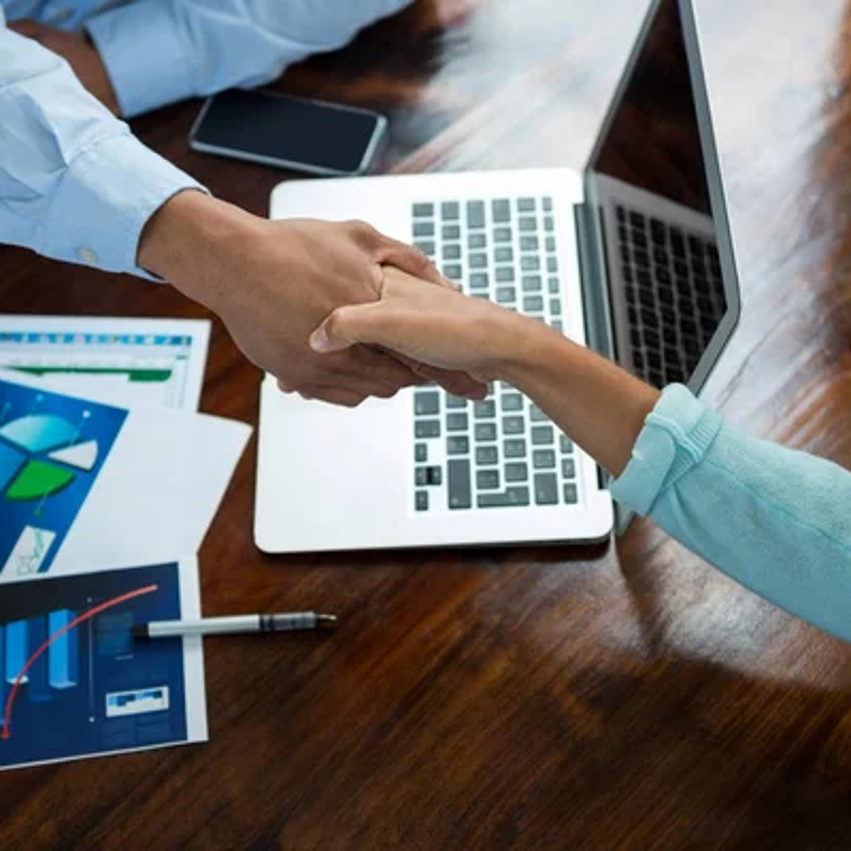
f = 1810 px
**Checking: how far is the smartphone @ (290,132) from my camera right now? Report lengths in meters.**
approx. 1.344 m

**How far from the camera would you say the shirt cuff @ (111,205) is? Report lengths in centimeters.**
approx. 119.7 cm

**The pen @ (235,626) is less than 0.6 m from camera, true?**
no

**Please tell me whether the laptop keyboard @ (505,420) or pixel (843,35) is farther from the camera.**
pixel (843,35)

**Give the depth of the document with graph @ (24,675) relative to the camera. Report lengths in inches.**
approx. 45.2 in

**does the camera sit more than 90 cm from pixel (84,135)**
yes

